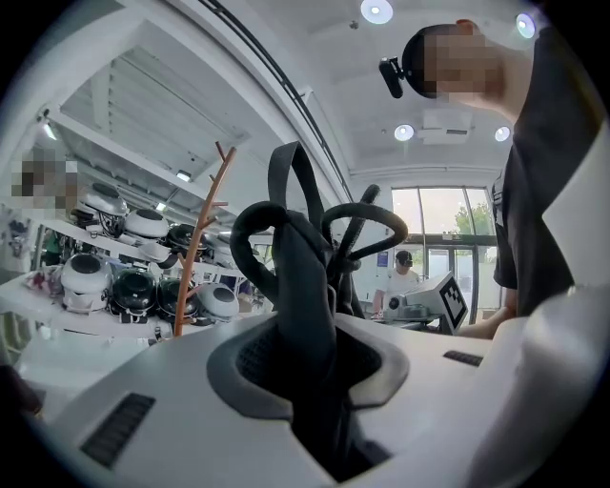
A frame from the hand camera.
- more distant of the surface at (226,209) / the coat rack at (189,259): surface at (226,209)
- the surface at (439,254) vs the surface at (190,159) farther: surface at (439,254)
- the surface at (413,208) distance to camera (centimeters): 394
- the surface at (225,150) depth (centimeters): 164
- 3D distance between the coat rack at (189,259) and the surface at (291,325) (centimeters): 60
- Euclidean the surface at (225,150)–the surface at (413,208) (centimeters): 511
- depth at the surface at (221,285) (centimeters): 117
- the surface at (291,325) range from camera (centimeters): 8
